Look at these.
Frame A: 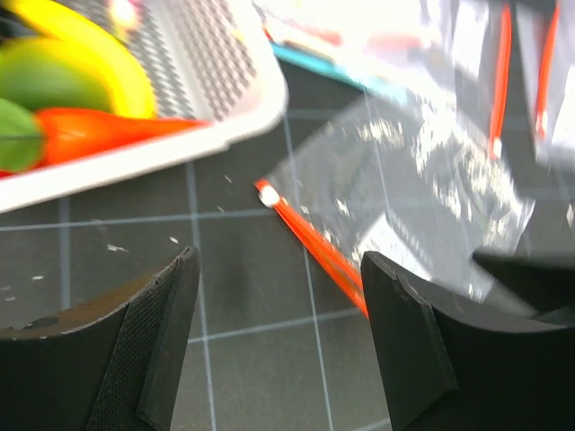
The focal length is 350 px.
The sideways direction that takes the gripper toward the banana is left.
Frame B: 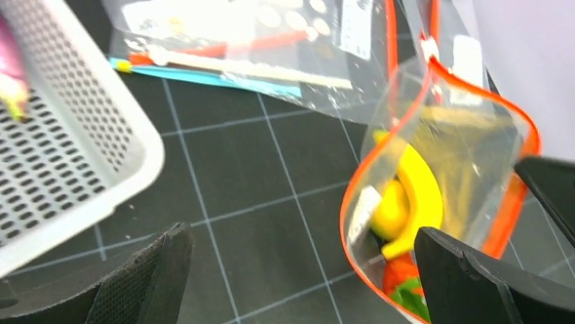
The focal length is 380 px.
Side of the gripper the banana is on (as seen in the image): right
